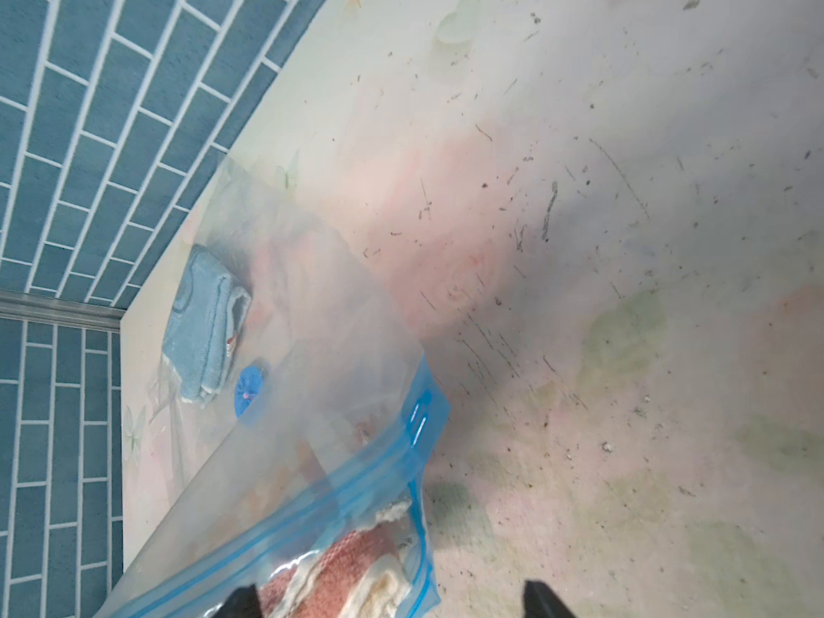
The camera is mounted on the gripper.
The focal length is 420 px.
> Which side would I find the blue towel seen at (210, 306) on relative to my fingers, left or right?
left
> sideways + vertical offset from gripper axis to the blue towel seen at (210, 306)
left: 18.3 cm and down: 6.1 cm
